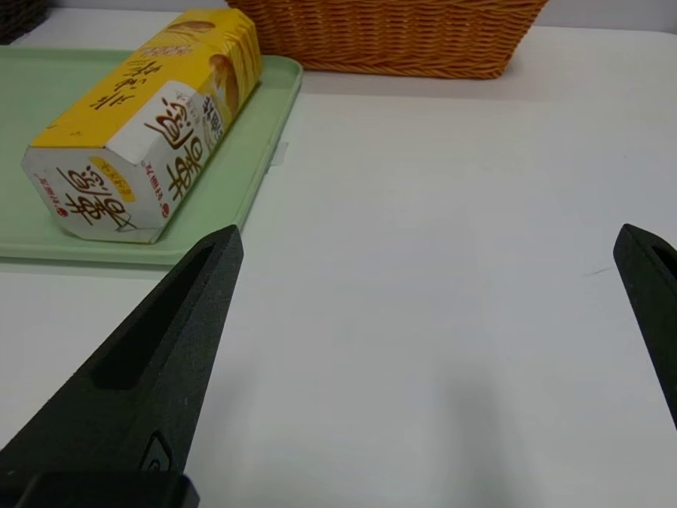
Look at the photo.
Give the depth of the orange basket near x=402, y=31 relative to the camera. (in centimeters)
Roughly 40.7 cm from the viewpoint.

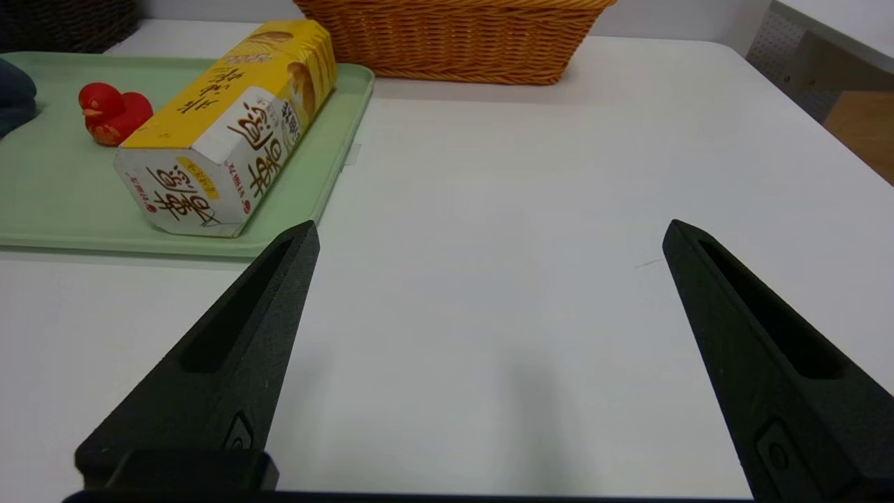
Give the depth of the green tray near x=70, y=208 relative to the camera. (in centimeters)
Roughly 28.8 cm from the viewpoint.

